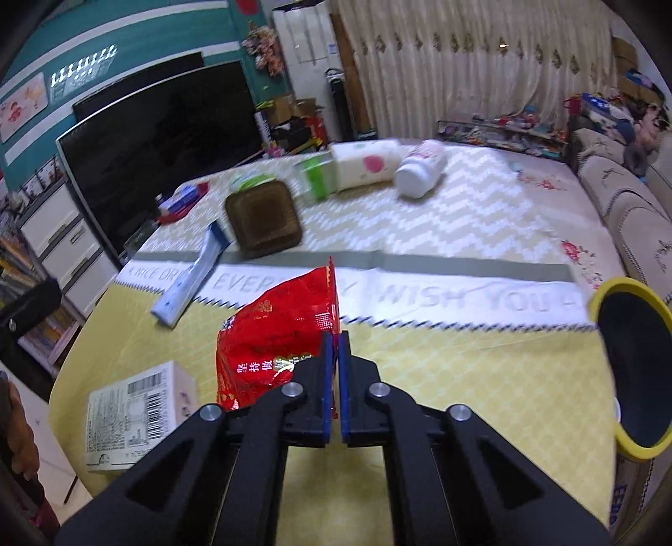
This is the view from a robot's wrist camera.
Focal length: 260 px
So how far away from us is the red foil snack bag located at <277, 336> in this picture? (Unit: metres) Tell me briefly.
The camera is 0.130 m from the red foil snack bag located at <277, 336>.
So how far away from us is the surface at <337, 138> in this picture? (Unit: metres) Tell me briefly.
The camera is 2.244 m from the surface at <337, 138>.
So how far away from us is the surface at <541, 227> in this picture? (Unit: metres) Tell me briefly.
The camera is 0.201 m from the surface at <541, 227>.
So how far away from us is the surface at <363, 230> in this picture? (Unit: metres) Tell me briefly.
The camera is 0.253 m from the surface at <363, 230>.
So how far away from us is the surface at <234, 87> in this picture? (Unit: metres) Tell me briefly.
The camera is 1.442 m from the surface at <234, 87>.
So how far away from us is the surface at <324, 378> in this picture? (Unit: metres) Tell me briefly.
The camera is 0.084 m from the surface at <324, 378>.
